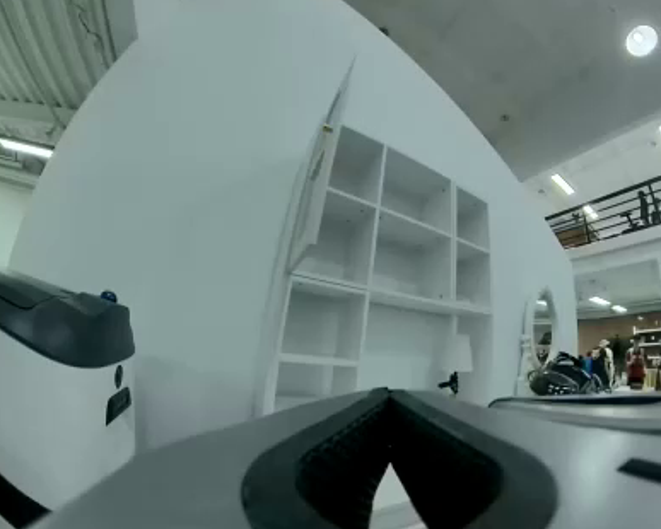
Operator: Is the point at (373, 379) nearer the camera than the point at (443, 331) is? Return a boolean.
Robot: true
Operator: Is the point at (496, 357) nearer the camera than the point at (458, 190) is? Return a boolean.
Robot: false
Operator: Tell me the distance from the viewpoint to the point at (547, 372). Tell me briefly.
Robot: It's 1.24 metres away.
